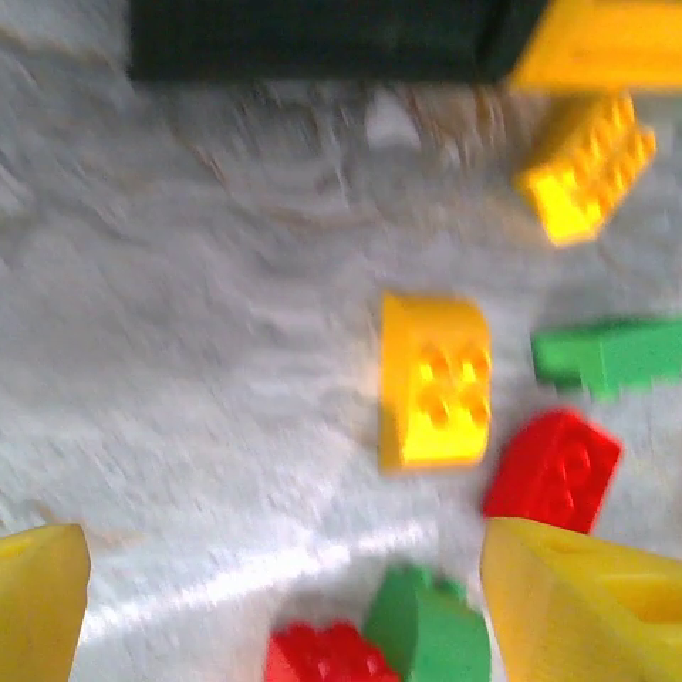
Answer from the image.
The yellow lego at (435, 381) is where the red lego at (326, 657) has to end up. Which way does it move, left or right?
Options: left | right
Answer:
right
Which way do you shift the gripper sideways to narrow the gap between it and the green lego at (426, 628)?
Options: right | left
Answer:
right
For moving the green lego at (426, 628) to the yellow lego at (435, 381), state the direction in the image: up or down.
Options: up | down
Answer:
up
